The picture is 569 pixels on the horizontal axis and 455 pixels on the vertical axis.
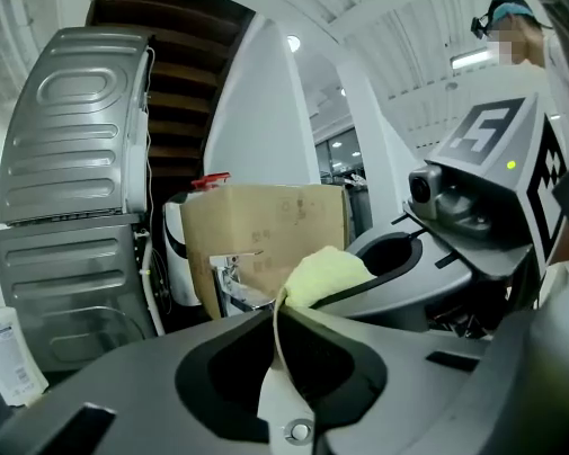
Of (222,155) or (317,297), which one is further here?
(222,155)

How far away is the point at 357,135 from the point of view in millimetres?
1384

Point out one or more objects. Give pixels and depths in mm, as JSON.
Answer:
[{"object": "cloth", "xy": [323, 269], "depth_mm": 112}]

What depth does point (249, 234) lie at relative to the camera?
1.303 ft

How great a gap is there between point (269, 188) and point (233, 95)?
4.916ft

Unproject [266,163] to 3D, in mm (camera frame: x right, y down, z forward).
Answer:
(-120, -432, 1101)

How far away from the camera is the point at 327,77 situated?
2760 millimetres

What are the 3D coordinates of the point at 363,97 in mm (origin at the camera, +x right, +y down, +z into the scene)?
(738, -1187, 1251)

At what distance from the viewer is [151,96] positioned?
975 mm

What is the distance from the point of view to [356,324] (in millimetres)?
74

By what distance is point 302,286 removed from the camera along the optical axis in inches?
4.69

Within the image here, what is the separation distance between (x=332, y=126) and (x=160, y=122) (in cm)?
464.3

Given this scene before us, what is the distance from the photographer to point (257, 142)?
1.15 metres

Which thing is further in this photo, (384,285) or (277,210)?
(277,210)

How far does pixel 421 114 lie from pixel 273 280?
4.27 meters

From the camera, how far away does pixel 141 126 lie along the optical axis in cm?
50.0

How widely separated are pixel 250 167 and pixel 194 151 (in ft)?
3.05

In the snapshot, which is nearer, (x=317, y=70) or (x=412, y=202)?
(x=412, y=202)
